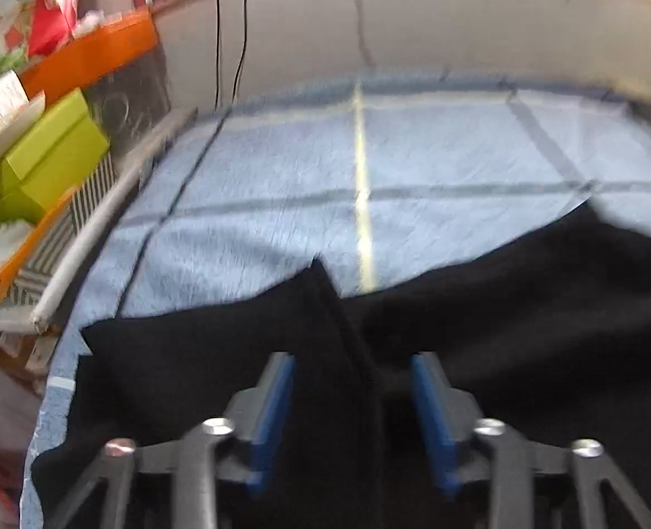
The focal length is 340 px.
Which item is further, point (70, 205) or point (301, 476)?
point (70, 205)

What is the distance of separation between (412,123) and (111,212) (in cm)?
35.7

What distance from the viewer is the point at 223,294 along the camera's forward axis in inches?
7.49

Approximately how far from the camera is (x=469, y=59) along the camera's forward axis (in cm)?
47.5

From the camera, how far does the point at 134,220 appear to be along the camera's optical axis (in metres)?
0.27

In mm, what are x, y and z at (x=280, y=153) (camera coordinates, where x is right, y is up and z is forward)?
(-41, 99, 295)

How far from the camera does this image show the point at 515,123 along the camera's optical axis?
266mm

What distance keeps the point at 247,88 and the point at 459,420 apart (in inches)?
24.44

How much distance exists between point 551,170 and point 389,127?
0.15 metres

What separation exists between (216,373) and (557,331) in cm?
16.3

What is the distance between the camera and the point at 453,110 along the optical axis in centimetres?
29.4

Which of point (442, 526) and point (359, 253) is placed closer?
point (442, 526)

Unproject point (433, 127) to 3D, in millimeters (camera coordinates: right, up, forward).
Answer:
(95, 123, 280)

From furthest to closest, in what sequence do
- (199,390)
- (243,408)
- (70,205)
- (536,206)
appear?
(70,205) → (536,206) → (199,390) → (243,408)

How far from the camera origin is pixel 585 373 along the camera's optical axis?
11.2 cm

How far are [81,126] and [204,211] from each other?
0.874 feet

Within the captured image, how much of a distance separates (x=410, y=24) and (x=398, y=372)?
1.793 ft

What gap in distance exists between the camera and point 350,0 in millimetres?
429

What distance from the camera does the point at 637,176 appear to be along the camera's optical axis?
0.650 feet

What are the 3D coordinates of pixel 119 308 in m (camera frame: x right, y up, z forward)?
(-0.137, -0.028, 0.197)

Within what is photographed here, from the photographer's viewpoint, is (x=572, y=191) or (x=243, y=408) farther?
(x=572, y=191)

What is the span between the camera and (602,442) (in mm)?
91

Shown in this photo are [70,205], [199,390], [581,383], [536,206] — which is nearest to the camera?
[581,383]
